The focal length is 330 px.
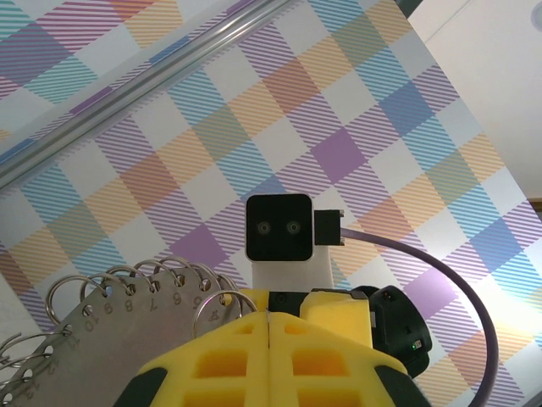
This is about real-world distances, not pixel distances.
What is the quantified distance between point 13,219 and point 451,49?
7.398 ft

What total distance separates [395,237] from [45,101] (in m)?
0.700

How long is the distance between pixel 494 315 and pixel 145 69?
0.887 metres

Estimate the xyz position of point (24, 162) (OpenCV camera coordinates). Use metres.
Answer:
(-0.467, -0.081, 0.635)

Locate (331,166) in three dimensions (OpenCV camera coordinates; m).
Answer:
(0.136, -0.079, 0.695)

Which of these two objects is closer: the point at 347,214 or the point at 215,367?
the point at 215,367

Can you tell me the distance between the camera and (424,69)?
0.704 metres

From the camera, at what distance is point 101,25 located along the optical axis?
47.2 centimetres

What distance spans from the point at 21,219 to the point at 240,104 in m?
0.499

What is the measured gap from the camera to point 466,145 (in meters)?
0.706

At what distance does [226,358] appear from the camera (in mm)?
72

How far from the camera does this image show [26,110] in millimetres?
537

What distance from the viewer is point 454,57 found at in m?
1.969

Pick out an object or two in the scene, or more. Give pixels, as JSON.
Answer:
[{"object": "numbered plate", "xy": [102, 326]}]

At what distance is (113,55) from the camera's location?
1.798 feet

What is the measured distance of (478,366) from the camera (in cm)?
71.2

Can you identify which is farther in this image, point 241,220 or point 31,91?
point 241,220

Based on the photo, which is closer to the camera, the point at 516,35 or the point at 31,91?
the point at 31,91
